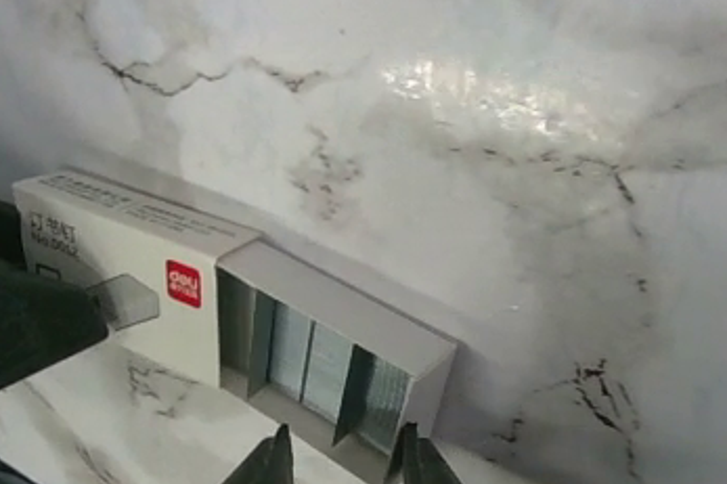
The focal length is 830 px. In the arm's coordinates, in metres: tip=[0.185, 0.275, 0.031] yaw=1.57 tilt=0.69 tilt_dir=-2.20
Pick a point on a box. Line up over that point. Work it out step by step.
Box: at (200, 296)
Going straight down, the gripper lands at: (381, 427)
Gap right in the picture ≈ -0.034 m
Gap up in the picture ≈ 0.023 m
Picture right, in the arm's axes = (cos(yaw), sin(yaw)) = (cos(1.57), sin(1.57)) = (0.001, 1.000)
Picture up, in the arm's axes = (-sin(yaw), cos(yaw)) = (-1.000, 0.001)
Move = gap right * picture right + gap up * picture up = -0.034 * (0.001, 1.000) + 0.023 * (-1.000, 0.001) = (-0.023, -0.034) m
Goal = tip + move = (0.185, 0.275) + (-0.023, -0.034) = (0.162, 0.241) m
Distance to move = sqrt((-0.023)^2 + (-0.034)^2) = 0.041 m
Lined up already (within 0.02 m)? 0.041 >= 0.02, so no
